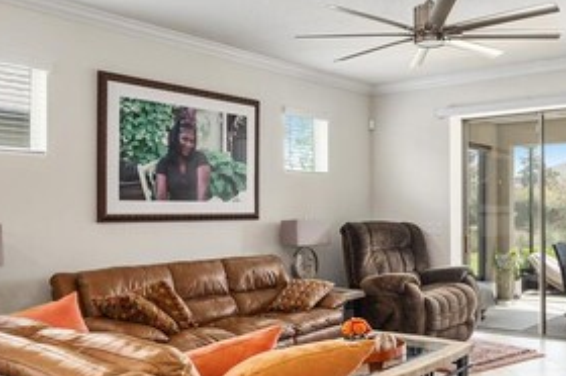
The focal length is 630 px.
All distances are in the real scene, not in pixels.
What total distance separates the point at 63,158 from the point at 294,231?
84.8 inches

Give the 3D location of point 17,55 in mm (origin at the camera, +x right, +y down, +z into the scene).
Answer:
(-1731, -869, 4483)

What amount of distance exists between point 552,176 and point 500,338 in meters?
1.73

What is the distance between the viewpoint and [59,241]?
4.62 meters

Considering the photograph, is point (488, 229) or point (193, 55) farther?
point (488, 229)

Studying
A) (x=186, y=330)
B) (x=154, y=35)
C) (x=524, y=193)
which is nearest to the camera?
(x=186, y=330)

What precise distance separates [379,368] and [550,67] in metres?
4.05

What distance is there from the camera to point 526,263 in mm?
6319

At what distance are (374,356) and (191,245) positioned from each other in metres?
2.52

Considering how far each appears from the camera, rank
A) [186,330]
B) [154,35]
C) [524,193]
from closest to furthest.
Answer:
1. [186,330]
2. [154,35]
3. [524,193]

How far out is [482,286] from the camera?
21.6ft

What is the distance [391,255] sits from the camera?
20.9ft

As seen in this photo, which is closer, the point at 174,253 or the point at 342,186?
the point at 174,253

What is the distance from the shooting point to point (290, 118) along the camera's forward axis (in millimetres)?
6413

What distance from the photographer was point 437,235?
264 inches

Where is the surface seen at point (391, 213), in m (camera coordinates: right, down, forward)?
(1.26, 0.30, 7.12)

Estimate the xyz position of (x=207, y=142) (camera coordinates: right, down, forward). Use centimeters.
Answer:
(-62, -38, 555)

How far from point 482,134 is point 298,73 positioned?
6.86 feet

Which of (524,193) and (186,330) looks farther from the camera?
(524,193)

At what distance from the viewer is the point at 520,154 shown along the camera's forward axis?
631 cm

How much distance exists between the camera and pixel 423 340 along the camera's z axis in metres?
3.95

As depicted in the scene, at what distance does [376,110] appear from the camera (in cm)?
732

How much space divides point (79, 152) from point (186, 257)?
1.24 metres
